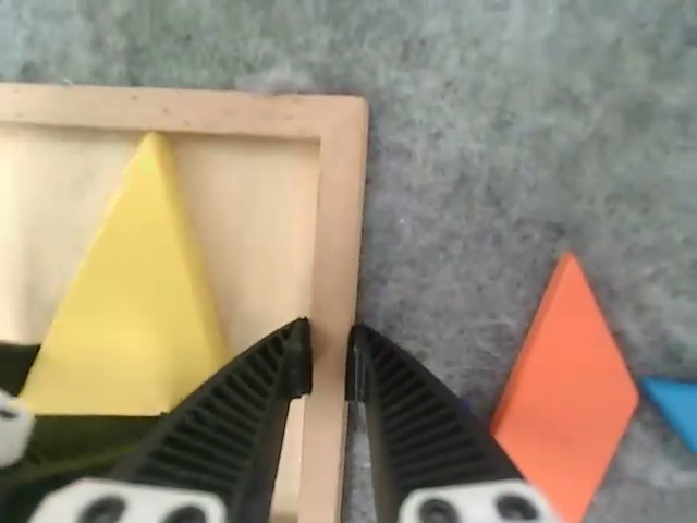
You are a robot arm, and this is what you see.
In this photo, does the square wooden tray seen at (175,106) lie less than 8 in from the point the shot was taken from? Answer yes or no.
yes
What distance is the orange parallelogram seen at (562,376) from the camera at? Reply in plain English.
The camera sees the orange parallelogram seen at (562,376) at a depth of 4.3 in.
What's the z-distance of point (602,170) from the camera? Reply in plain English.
The camera sees point (602,170) at a depth of 4.4 in.
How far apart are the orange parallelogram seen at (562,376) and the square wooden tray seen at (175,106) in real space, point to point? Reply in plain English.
The distance of the orange parallelogram seen at (562,376) from the square wooden tray seen at (175,106) is about 4.3 in.
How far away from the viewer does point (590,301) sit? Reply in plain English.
The estimated depth of point (590,301) from the camera is 4.2 in.
